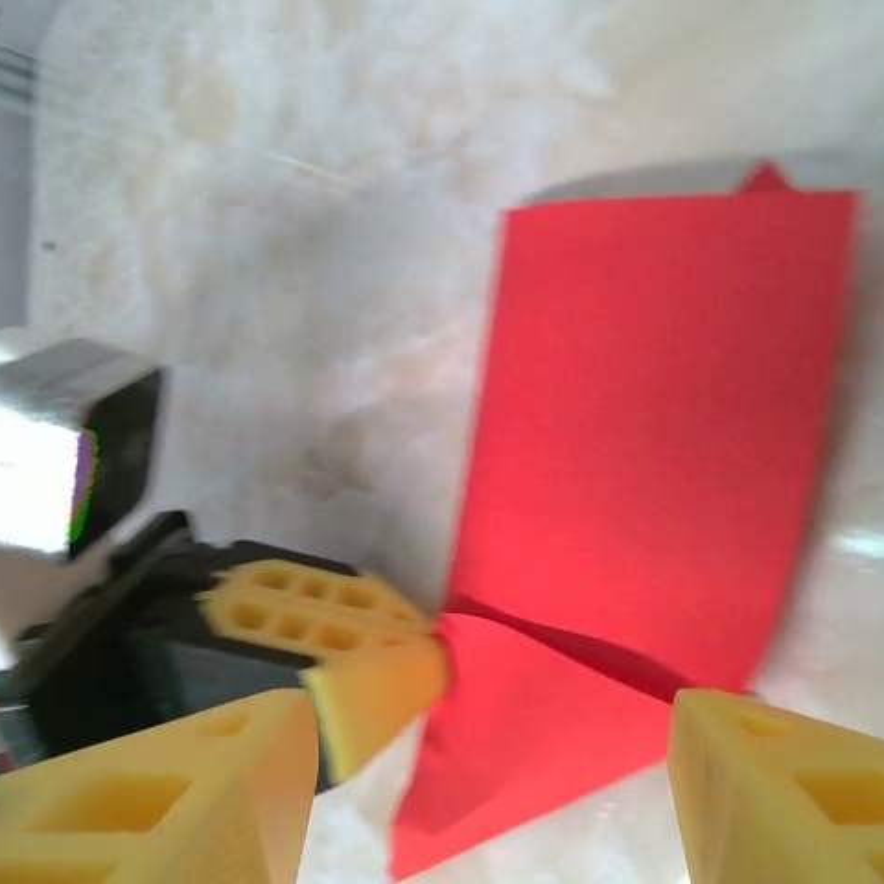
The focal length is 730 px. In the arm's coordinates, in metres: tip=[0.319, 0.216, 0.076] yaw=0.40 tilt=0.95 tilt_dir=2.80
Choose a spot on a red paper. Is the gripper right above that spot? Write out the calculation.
Red paper: pixel (667, 332)
Where the gripper would land: (748, 662)
Offset right in the picture: about -0.011 m
Offset up in the picture: about 0.068 m
Picture right, in the arm's axes = (cos(yaw), sin(yaw)) = (cos(0.40), sin(0.40)) = (0.921, 0.389)
Picture up, in the arm's axes = (-sin(yaw), cos(yaw)) = (-0.389, 0.921)
Move = offset right * picture right + offset up * picture up = -0.011 * (0.921, 0.389) + 0.068 * (-0.389, 0.921) = (-0.037, 0.058) m
Goal = tip + move = (0.319, 0.216) + (-0.037, 0.058) = (0.282, 0.274) m
Distance to move = sqrt((-0.037)^2 + 0.058^2) = 0.069 m
Lined up (within 0.02 m)? 0.069 >= 0.02, so no
